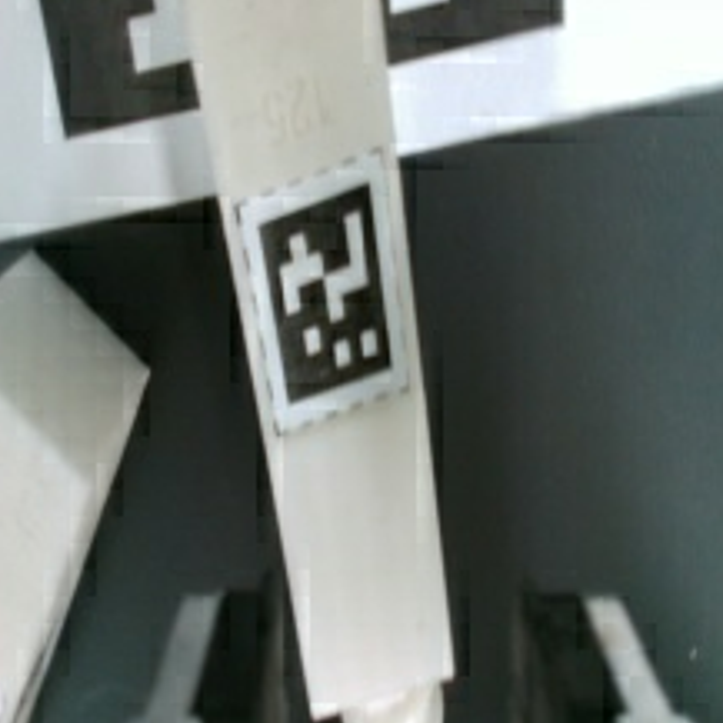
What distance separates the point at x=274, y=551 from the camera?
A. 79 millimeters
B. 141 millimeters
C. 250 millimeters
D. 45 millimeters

B

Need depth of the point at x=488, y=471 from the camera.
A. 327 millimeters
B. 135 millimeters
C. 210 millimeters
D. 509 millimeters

B

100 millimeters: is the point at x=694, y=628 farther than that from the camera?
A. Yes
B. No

A

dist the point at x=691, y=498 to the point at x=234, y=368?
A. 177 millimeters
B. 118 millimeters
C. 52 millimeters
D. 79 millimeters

B

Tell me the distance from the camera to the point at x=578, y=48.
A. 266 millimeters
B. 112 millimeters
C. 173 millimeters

B

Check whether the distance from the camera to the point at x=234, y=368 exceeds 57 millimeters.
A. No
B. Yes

B

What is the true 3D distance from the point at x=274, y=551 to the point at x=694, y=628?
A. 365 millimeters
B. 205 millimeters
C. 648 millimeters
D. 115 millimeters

D

